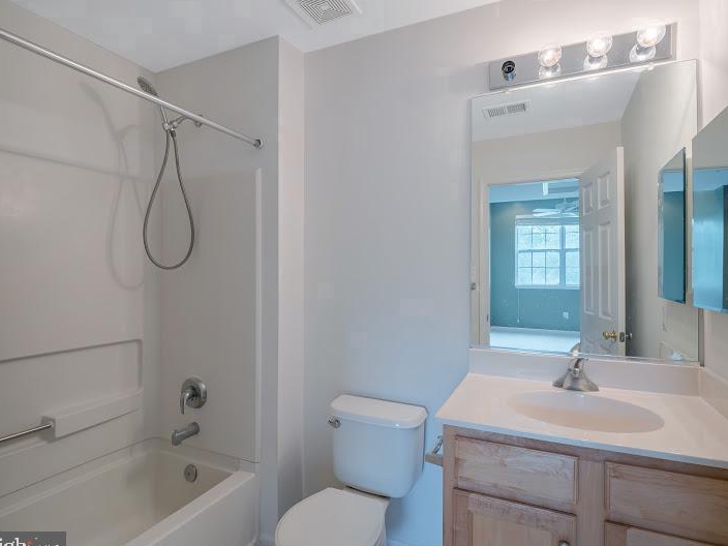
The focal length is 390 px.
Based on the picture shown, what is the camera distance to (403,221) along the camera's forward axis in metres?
1.83

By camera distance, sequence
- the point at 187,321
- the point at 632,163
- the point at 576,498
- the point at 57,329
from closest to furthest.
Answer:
the point at 576,498 → the point at 632,163 → the point at 57,329 → the point at 187,321

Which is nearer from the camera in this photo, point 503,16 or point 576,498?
point 576,498

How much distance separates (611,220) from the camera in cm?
151

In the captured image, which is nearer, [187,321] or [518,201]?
[518,201]

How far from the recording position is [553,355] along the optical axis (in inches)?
62.3

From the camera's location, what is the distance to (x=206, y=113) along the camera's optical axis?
6.92 feet

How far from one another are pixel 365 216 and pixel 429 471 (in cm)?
123

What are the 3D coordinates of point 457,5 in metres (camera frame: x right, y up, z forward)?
(0.41, 1.17, 1.66)

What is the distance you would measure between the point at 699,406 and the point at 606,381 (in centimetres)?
28

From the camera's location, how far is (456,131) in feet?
5.65

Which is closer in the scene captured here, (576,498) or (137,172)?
(576,498)

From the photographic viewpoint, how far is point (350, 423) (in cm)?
173

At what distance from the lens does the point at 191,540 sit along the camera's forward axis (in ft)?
5.15

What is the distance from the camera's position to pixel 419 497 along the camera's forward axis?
1810mm

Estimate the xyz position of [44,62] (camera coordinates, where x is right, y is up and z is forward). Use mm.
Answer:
(-1450, 958, 1754)

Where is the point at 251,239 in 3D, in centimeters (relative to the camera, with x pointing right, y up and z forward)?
(-56, 17, 193)

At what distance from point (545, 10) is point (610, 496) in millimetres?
1769

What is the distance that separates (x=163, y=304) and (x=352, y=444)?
1.34 meters

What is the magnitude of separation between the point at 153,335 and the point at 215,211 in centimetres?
82

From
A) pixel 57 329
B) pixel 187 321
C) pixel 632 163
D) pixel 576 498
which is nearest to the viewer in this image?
pixel 576 498

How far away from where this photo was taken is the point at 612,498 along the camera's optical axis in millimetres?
1056

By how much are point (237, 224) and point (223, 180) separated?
0.25 m
